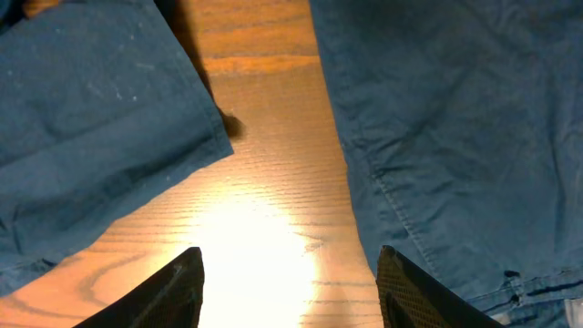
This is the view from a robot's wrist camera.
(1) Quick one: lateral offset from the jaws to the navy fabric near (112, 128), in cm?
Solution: Something like 18.7 cm to the left.
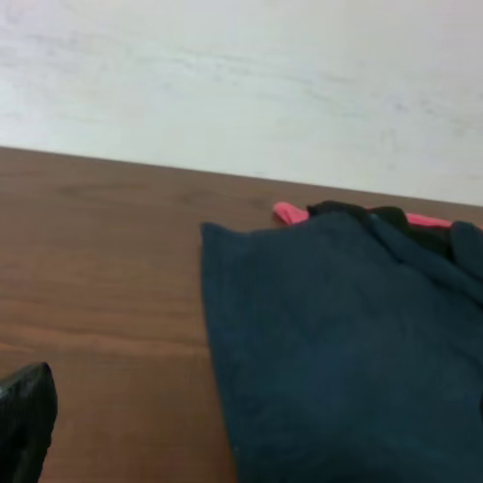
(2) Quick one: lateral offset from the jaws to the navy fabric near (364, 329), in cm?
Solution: Something like 7.9 cm to the right.
